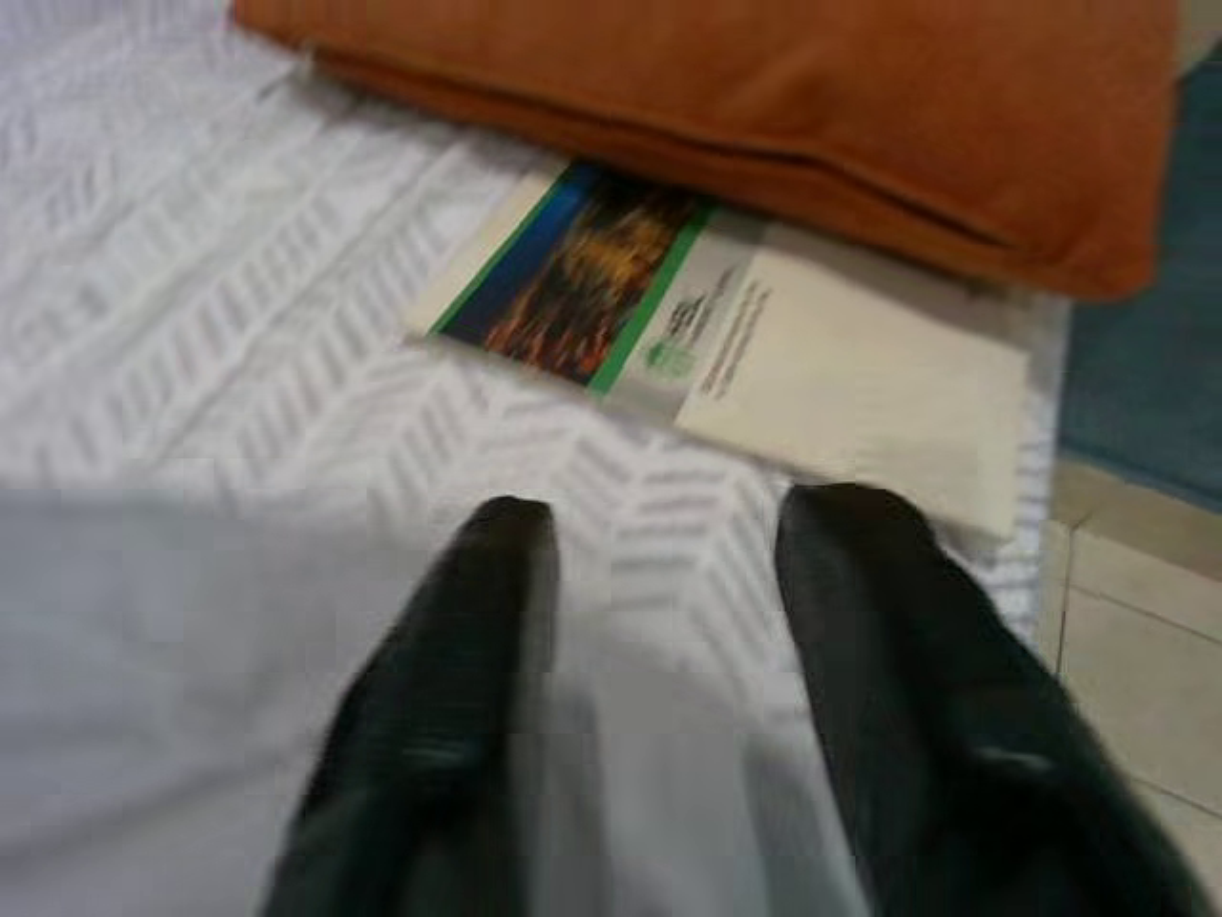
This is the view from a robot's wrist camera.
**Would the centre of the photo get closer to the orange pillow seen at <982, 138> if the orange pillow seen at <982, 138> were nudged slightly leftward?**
yes

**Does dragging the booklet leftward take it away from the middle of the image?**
no

